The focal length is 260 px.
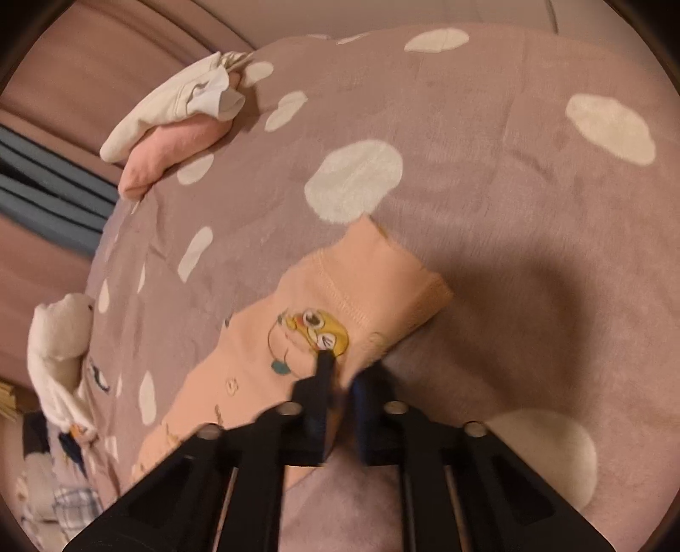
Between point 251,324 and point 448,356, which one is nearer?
point 448,356

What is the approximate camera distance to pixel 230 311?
0.184 metres

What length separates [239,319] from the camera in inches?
6.31

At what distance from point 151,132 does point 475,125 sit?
0.408 m

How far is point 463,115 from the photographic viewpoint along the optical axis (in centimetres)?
12.3

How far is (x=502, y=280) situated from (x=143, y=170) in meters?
0.459

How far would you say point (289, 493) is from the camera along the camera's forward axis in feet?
0.377

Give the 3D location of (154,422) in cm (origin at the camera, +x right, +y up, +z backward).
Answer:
(-21.6, -15.3, -22.3)

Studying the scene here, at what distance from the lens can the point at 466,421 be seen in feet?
0.295

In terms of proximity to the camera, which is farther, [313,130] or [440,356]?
[313,130]

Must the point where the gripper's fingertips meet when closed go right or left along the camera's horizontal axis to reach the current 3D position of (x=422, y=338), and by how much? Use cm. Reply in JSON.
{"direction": "right", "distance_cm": 3.5}

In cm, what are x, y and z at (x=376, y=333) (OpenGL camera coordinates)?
(1.6, -1.8, -11.1)

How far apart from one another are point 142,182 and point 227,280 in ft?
0.997

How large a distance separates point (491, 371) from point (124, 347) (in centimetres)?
48.7

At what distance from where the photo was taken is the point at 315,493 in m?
0.108

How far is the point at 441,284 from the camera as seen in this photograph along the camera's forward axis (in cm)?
10.7

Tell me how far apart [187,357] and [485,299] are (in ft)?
0.764

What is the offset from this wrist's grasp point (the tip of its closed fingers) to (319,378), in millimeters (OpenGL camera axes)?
(-9, 4, 35)

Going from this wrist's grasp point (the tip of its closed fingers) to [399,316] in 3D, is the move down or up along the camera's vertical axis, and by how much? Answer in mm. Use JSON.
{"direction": "up", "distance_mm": 26}

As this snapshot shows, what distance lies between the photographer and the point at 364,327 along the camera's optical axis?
11.4 cm

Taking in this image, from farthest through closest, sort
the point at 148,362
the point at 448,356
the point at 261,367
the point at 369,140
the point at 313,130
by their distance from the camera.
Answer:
1. the point at 148,362
2. the point at 313,130
3. the point at 369,140
4. the point at 261,367
5. the point at 448,356

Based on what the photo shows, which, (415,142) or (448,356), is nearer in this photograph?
(448,356)

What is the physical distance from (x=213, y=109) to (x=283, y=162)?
15.8 cm

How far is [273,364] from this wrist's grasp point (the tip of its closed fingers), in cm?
3.6

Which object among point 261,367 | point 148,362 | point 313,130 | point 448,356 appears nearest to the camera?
point 448,356

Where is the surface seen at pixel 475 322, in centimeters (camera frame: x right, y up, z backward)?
(5.7, -1.3, -9.9)

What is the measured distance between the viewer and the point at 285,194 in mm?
189
